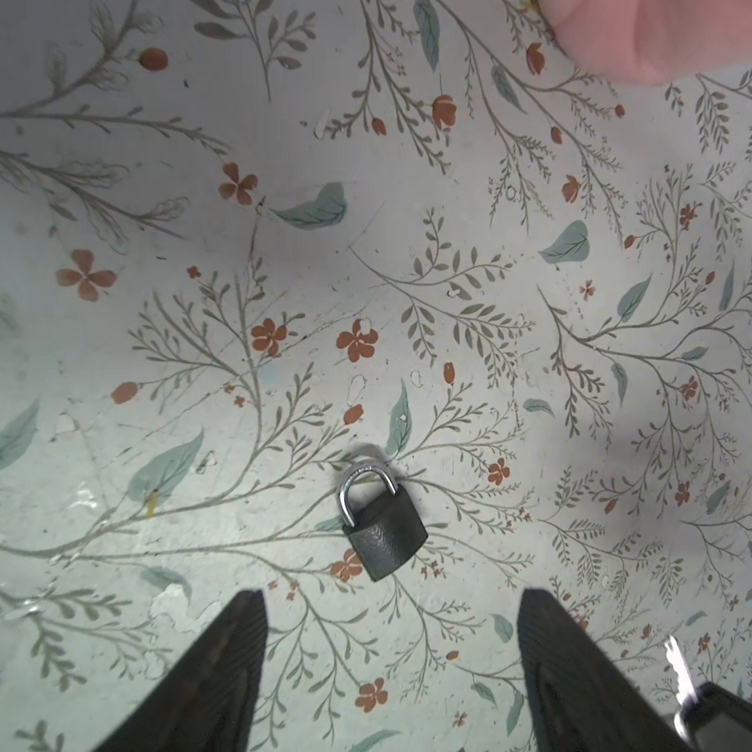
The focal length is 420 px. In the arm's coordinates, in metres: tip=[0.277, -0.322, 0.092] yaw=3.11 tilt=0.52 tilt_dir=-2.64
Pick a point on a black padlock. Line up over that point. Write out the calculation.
Black padlock: pixel (383, 527)
Going straight down, the gripper lands at: (292, 463)
Offset right in the image: about 0.034 m
Offset up in the image: about -0.029 m
Image right, in the arm's axes = (cos(yaw), sin(yaw)) = (cos(3.11), sin(3.11)) = (-1.000, 0.032)
Image up, in the arm's axes = (-sin(yaw), cos(yaw)) = (-0.032, -1.000)
Move = offset right * image right + offset up * image up = 0.034 * (-1.000, 0.032) + (-0.029) * (-0.032, -1.000) = (-0.033, 0.030) m
Goal = tip + move = (0.277, -0.322) + (-0.033, 0.030) = (0.244, -0.292) m
Length of the move = sqrt((-0.033)^2 + 0.030^2) = 0.045 m
Lined up to begin with (within 0.02 m)? 0.045 >= 0.02, so no
